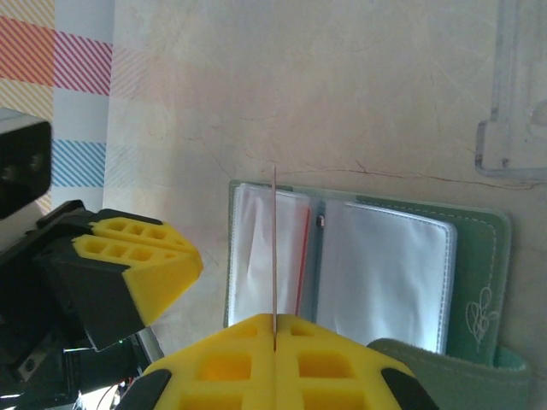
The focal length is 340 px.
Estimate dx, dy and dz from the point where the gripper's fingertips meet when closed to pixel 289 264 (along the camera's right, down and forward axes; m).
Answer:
(0.009, -0.005, 0.078)

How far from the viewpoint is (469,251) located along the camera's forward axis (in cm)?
11.2

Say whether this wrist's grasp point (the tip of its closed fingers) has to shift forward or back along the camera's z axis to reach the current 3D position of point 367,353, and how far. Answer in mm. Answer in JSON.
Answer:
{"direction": "back", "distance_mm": 25}

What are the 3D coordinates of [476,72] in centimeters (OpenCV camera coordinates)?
(6.8, -4.4, 11.0)

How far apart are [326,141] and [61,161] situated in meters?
0.599

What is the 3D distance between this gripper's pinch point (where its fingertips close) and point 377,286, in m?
0.061

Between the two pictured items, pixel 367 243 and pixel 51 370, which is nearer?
pixel 367 243

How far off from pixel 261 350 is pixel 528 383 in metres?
0.085

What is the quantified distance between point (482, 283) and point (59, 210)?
230mm

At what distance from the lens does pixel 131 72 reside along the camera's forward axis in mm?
445

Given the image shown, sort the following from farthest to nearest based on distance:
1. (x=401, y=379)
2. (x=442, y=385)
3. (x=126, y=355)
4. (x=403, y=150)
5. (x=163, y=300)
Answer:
1. (x=126, y=355)
2. (x=163, y=300)
3. (x=403, y=150)
4. (x=442, y=385)
5. (x=401, y=379)

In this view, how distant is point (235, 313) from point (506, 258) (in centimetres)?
15.0

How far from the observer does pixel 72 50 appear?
55.1cm

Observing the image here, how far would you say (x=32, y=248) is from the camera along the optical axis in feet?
0.553

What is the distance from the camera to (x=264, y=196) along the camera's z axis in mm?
193

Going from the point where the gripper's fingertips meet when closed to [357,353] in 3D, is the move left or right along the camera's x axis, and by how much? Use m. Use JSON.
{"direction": "right", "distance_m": 0.017}

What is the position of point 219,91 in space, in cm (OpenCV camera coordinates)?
(-3.8, -8.6, 25.1)

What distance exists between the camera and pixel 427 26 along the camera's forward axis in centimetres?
12.2

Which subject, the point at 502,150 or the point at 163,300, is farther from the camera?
the point at 163,300

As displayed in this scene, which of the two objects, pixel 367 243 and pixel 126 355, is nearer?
pixel 367 243

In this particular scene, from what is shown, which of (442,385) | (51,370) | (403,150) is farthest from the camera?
(51,370)

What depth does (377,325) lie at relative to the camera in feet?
0.440

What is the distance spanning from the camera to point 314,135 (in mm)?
171

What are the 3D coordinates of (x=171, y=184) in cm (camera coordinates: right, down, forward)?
(-9.7, -2.1, 33.3)

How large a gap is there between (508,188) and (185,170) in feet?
0.824

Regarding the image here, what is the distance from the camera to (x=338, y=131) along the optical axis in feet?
0.519

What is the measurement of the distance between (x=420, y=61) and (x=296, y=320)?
10.5 cm
